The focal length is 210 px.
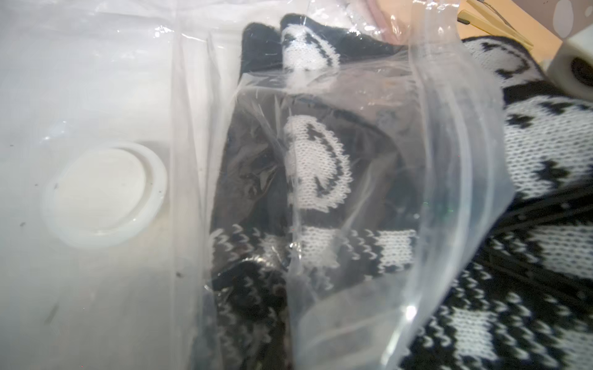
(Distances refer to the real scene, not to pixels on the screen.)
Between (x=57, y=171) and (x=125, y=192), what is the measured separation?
38 millimetres

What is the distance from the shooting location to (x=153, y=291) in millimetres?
106

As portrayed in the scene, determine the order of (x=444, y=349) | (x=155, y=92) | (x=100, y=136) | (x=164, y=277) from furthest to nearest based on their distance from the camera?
1. (x=155, y=92)
2. (x=100, y=136)
3. (x=164, y=277)
4. (x=444, y=349)

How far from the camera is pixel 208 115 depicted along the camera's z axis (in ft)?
0.50

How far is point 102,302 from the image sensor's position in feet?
0.33

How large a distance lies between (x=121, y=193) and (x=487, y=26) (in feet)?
1.87

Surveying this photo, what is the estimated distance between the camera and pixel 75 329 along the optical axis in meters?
0.10

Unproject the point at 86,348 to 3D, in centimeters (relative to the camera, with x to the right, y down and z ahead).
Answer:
(-9.4, 7.0, 9.3)

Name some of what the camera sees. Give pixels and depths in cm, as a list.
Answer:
- white valve cap (105, 195): 11.5 cm

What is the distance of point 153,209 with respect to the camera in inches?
4.64

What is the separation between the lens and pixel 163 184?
125mm

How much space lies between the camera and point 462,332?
0.284ft

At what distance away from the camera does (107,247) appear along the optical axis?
0.11 m

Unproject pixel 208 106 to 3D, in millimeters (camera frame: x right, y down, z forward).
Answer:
(-65, -53, 156)

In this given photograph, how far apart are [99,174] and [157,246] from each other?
0.05 metres

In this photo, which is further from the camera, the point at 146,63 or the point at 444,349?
the point at 146,63

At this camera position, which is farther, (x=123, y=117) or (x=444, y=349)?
(x=123, y=117)

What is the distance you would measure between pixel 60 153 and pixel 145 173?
0.05 m
